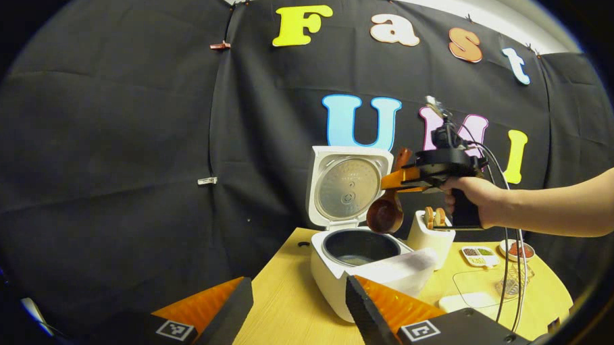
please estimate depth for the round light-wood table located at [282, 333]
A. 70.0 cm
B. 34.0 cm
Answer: B
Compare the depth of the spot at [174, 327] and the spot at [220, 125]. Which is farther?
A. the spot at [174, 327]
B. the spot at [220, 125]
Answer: B
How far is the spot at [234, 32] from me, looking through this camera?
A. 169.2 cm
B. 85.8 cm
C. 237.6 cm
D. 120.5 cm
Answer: B
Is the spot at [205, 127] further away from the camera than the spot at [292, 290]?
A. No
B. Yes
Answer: B
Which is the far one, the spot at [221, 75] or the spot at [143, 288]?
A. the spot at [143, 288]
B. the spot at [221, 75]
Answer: B
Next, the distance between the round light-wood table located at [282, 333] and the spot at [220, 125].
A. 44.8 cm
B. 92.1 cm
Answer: B
